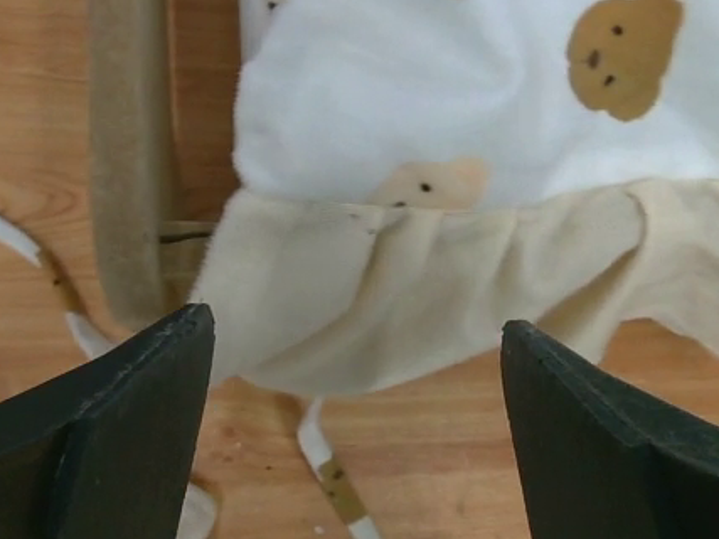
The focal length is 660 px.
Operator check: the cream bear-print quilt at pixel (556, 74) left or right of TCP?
right
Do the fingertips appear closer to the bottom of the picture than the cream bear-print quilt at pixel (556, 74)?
yes
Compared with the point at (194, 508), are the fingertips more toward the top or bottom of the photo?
top
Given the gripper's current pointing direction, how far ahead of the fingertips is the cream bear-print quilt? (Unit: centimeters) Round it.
7
